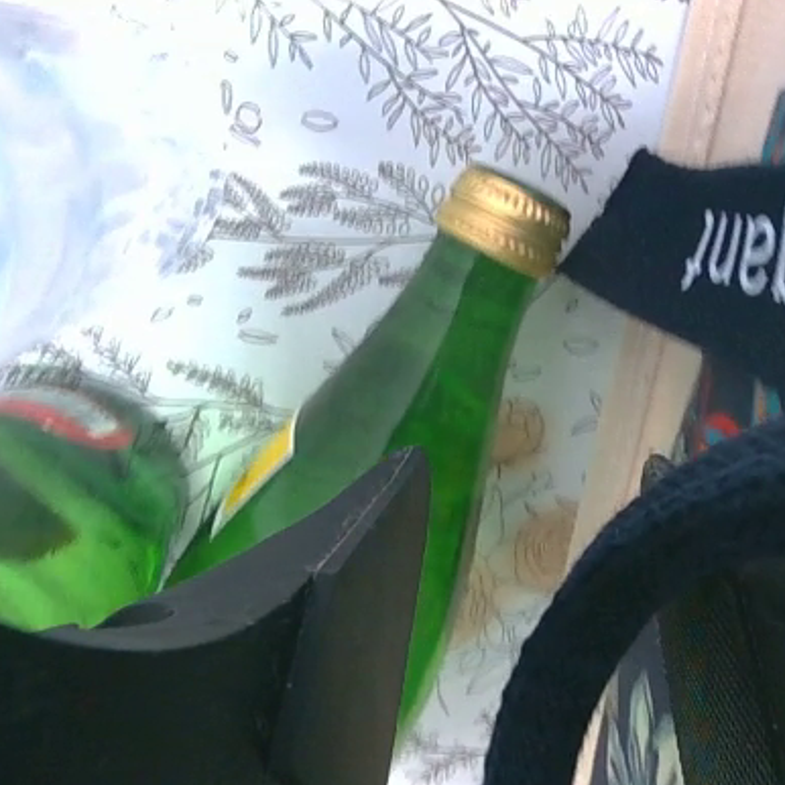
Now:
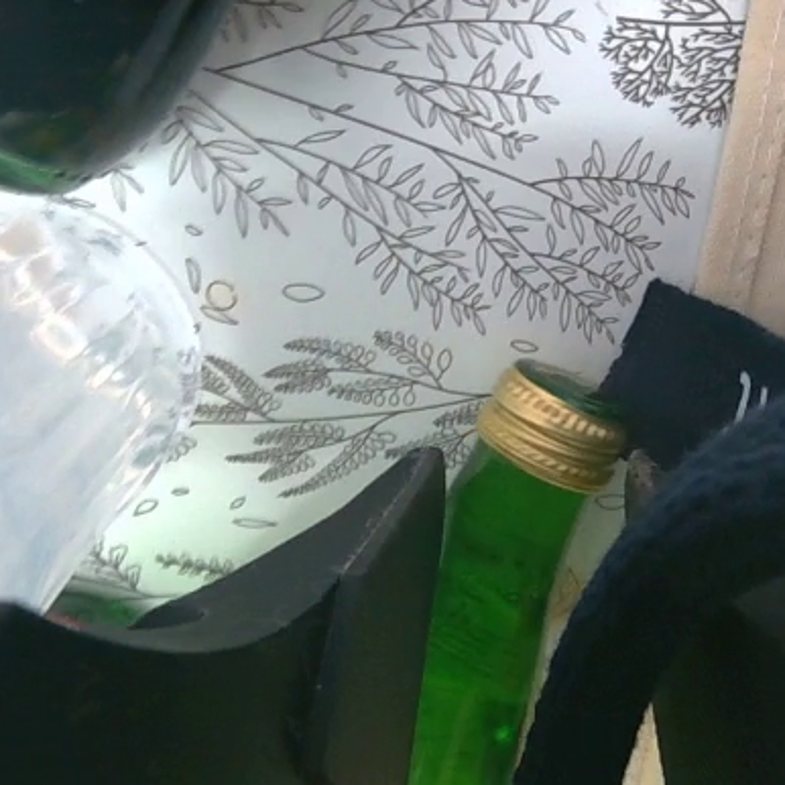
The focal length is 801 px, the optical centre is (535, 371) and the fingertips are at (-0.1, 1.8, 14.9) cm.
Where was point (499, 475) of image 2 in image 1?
[456, 260]
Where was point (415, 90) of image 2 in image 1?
out of view
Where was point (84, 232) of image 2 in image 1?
[134, 50]
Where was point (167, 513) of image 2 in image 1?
[181, 322]
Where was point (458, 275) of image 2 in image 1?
[455, 117]
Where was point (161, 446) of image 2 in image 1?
[180, 257]
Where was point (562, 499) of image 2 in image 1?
[513, 280]
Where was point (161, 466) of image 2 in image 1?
[180, 276]
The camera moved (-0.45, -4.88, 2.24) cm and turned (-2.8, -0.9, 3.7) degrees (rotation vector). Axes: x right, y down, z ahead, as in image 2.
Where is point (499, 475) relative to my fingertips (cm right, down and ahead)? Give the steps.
In image 1: (456, 260)
Lens distortion: small
With the camera's turn undone = (456, 260) rotated by (2.8, 0.9, -3.7) degrees = (460, 225)
Shift in y = 225 - 475 = -250 px
Pixels from centre = 225 - 371 = -146 px
Depth = (focal length * move down - pixels from centre * move ahead) / shift = (801 * (-4.88) - (-146) * 2.24) / (-250) = (-3908.88 - (-327.04)) / (-250) = -3581.84 / (-250) = 14.3 cm
Right of the camera = (x - centre x) * depth / focal length = (499 - 535) * 14.3 / 801 = -0.6 cm
Down from the camera = (y - centre y) * depth / focal length = (475 - 371) * 14.3 / 801 = 1.9 cm
Offset = (right, down, depth) - fingertips = (-0.6, 1.9, 14.3) - (-0.1, 1.8, 14.9) = (-0.5, 0.1, -0.6) cm
Between the fingers? yes
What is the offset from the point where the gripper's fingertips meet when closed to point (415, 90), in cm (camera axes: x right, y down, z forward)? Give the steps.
In image 1: out of view, so can't triangulate
Estimated depth ≈ 15.2 cm
Right of the camera = (x - centre x) * depth / focal length = (415 - 535) * 15.2 / 801 = -2.3 cm
Down from the camera = (y - centre y) * depth / focal length = (90 - 371) * 15.2 / 801 = -5.3 cm
Offset = (right, down, depth) - fingertips = (-2.3, -5.3, 15.2) - (-0.1, 1.8, 14.9) = (-2.2, -7.1, 0.3) cm
Between the fingers? no
